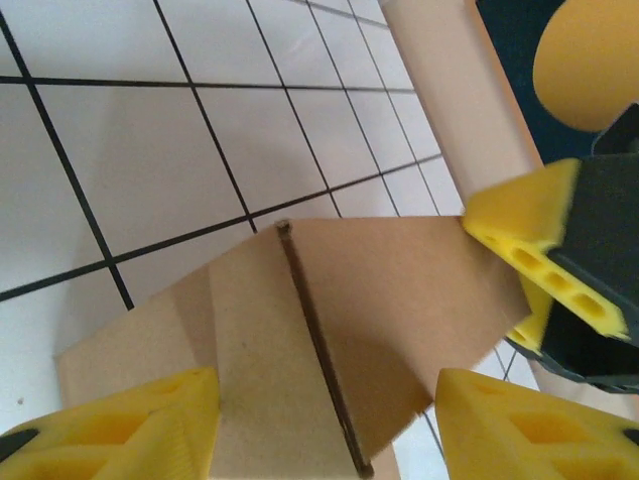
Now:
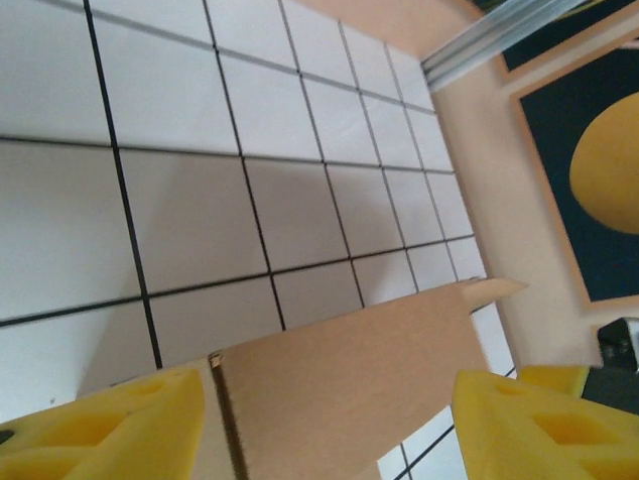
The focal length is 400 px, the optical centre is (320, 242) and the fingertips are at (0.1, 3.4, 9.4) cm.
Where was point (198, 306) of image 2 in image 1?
[174, 263]
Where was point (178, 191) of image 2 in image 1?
[123, 130]
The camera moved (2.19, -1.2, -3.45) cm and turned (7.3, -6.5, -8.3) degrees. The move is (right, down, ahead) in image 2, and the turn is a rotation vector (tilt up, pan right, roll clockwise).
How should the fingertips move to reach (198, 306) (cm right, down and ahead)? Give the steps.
In image 1: (174, 263)
Lens distortion: small
Without the rotation = (174, 263) rotated by (-7.3, 6.5, 8.3) degrees = (217, 295)
Disparity in x = 217 - 198 = 19 px
Pixels from centre = 217 - 320 = -103 px
Depth = (focal length · move right - pixels from centre · move ahead) / disparity = (400 · 2.19 - (-103) · (-3.45)) / 19 = (876 - 355.35) / 19 = 520.65 / 19 = 27.4 cm
Right of the camera = (x - centre x) · depth / focal length = (198 - 320) · 27.4 / 400 = -8.4 cm
Down from the camera = (y - centre y) · depth / focal length = (306 - 242) · 27.4 / 400 = 4.4 cm
From the fingertips = (right, down, depth) - fingertips = (-8.4, 4.4, 27.4) - (0.1, 3.4, 9.4) = (-8.5, 1.0, 18.0) cm
Between the fingers? no
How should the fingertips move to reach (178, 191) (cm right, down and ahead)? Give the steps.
In image 1: (123, 130)
Lens distortion: small
Without the rotation = (123, 130) rotated by (-7.3, 6.5, 8.3) degrees = (194, 165)
Disparity in y = 165 - 191 = -26 px
Pixels from centre = 165 - 242 = -77 px
Depth = (focal length · move down - pixels from centre · move ahead) / disparity = (400 · (-1.2) - (-77) · (-3.45)) / (-26) = (-480 - 265.65) / (-26) = -745.65 / (-26) = 28.7 cm
Right of the camera = (x - centre x) · depth / focal length = (178 - 320) · 28.7 / 400 = -10.2 cm
Down from the camera = (y - centre y) · depth / focal length = (191 - 242) · 28.7 / 400 = -3.7 cm
From the fingertips = (right, down, depth) - fingertips = (-10.2, -3.7, 28.7) - (0.1, 3.4, 9.4) = (-10.3, -7.1, 19.3) cm
Between the fingers? no
